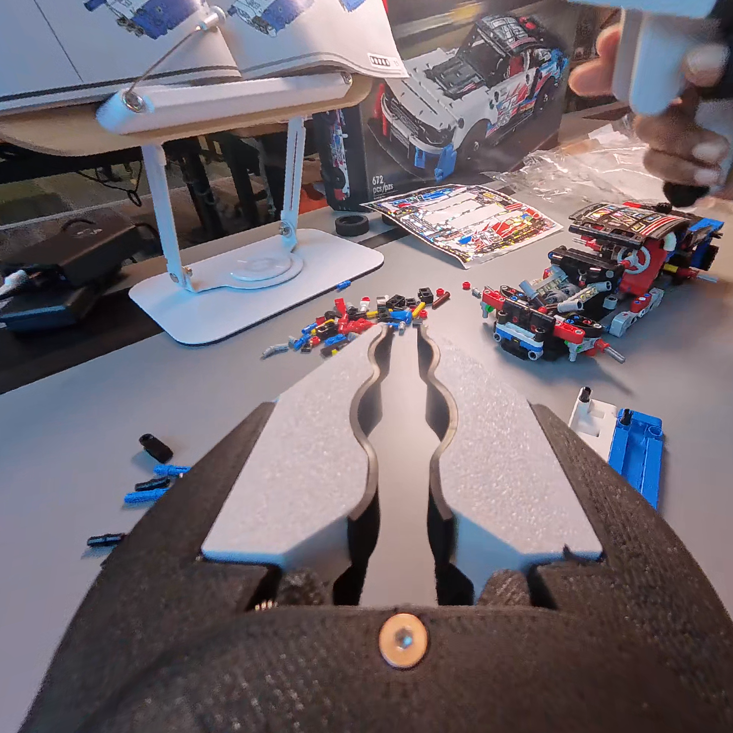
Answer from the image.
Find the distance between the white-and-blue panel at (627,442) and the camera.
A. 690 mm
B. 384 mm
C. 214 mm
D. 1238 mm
C.

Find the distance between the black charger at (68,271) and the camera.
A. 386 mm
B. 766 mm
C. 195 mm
A.

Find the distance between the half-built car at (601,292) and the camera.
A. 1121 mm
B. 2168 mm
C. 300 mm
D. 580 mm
C.

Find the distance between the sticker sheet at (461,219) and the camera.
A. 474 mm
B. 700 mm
A.

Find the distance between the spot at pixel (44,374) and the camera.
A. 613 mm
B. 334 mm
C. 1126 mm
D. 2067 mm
B.

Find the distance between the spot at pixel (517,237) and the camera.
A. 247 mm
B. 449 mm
B.

